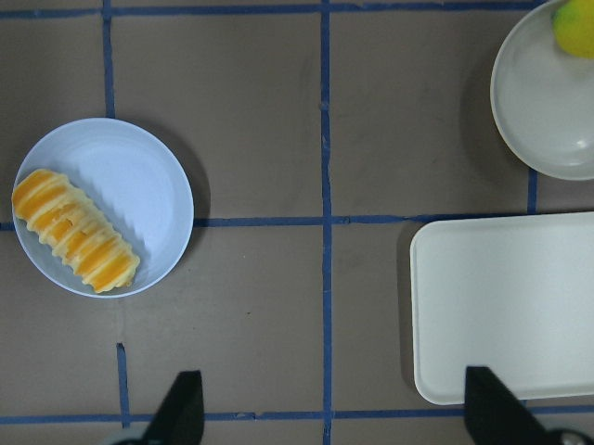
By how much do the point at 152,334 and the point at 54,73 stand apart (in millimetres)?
320

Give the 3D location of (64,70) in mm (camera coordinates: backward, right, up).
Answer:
(-482, -269, 168)

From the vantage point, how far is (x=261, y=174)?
49.5 cm

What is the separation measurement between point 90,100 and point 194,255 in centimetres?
21.2

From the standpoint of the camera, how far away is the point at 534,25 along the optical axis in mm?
464

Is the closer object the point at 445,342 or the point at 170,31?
the point at 170,31

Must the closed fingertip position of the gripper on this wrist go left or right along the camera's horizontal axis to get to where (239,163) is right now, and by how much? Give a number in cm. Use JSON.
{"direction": "left", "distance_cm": 8.3}

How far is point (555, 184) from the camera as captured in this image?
497 millimetres

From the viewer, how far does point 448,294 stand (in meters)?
0.507

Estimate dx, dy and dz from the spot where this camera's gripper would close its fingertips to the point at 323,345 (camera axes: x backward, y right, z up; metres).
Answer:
(-0.354, 0.014, -0.091)

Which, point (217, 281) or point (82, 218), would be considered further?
point (217, 281)

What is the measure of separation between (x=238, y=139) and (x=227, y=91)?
0.055 meters

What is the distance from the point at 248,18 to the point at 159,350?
1.312 ft

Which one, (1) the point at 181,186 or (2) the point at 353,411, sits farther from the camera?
(2) the point at 353,411

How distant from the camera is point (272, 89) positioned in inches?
19.10

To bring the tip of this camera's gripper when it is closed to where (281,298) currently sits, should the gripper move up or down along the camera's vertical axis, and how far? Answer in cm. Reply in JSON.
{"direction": "down", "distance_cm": 3.3}

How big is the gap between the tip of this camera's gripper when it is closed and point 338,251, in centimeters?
34.6

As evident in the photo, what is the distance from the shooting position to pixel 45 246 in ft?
1.598

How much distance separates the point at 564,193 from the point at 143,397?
556 millimetres

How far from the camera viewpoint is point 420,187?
0.497 m

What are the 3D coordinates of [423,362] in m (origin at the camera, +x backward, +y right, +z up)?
(-0.515, 0.145, -0.171)

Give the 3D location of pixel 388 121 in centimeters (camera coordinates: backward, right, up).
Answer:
(-48.9, 9.8, 11.2)

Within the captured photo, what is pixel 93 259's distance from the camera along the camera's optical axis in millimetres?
457

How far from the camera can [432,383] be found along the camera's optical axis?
0.517 m

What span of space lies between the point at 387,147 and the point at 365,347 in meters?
0.238
